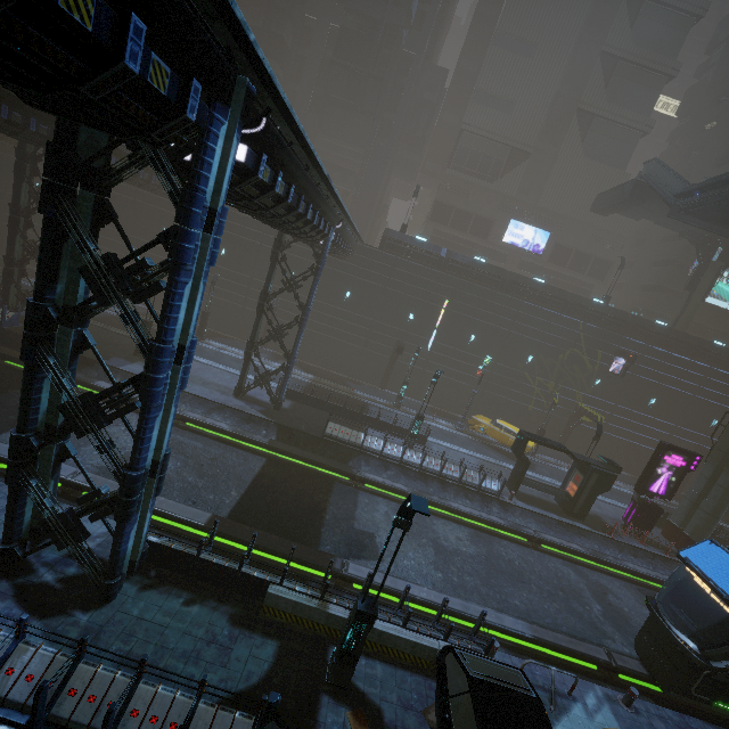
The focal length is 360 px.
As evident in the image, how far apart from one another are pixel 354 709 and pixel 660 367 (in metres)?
37.4

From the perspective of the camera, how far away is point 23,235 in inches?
827

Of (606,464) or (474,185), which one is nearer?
(606,464)

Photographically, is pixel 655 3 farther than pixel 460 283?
Yes

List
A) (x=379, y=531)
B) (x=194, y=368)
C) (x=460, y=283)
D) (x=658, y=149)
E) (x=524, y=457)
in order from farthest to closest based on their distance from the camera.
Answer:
(x=658, y=149) > (x=460, y=283) > (x=194, y=368) > (x=524, y=457) > (x=379, y=531)

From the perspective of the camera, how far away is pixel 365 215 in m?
46.2

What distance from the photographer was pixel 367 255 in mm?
32688

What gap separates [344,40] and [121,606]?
5140 centimetres

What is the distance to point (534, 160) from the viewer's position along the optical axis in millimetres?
43750

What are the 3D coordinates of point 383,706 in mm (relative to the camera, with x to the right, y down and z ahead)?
(448, 8151, 8680)

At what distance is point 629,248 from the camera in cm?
4991

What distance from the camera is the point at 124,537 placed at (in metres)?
8.48

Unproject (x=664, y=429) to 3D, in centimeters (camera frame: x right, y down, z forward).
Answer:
(2825, 617, 3431)

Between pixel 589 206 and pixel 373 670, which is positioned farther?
pixel 589 206

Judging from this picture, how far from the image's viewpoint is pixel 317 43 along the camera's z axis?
42.7 metres

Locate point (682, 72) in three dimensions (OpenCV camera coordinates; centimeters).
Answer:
(6665, -6117, 7631)

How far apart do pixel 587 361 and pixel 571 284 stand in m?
17.4

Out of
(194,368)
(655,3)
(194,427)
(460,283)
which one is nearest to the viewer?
(194,427)

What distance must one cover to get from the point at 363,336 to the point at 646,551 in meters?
25.1

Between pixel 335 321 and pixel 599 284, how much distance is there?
3521cm

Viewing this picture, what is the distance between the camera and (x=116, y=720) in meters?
6.57

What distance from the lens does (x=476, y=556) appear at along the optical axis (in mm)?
17109

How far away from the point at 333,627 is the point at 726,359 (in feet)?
137
